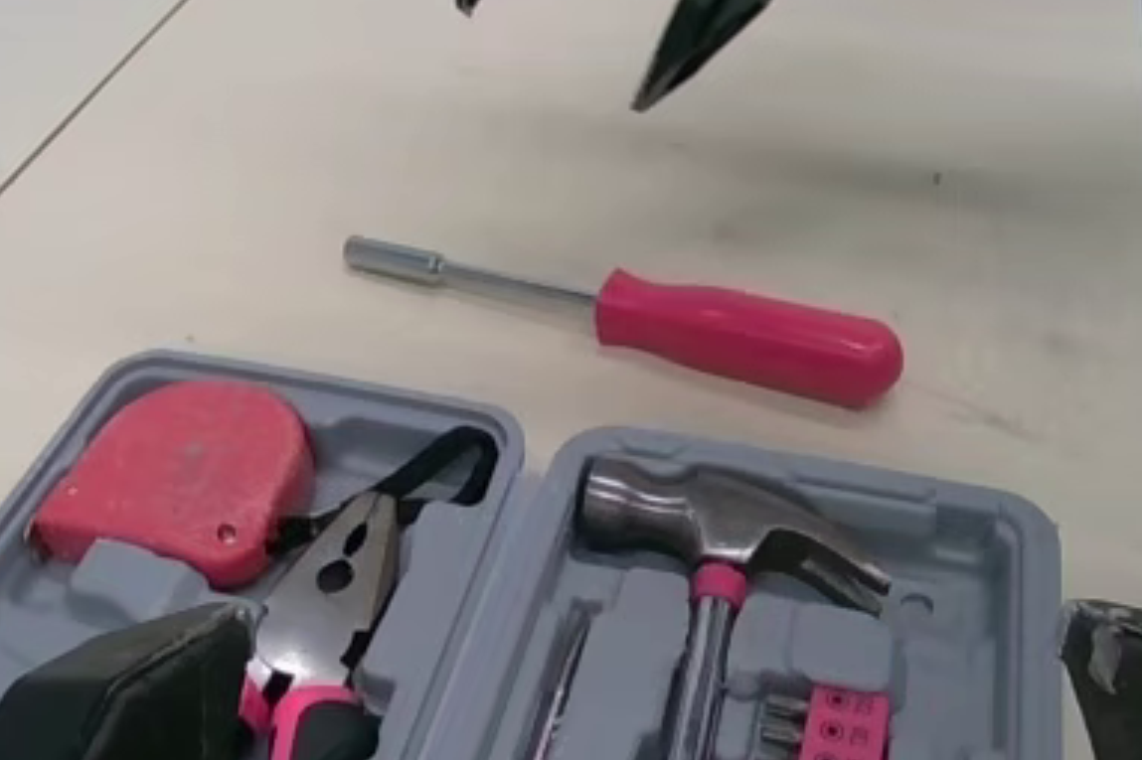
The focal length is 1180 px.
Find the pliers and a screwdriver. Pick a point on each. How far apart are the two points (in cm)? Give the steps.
Pliers: pixel (299, 704), depth ≈ 24.3 cm
Screwdriver: pixel (815, 353), depth ≈ 31.4 cm
Difference in the image plane ≈ 14.7 cm
Depth difference = 31.4 - 24.3 = 7.1 cm
Straight-line distance = sqrt(difference in the image plane^2 + depth difference^2) = sqrt(14.7^2 + 7.1^2) = 16.3 cm
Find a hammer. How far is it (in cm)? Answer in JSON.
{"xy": [729, 526], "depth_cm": 27.1}
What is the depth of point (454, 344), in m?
0.339
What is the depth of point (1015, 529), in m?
0.265
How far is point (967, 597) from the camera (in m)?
0.266
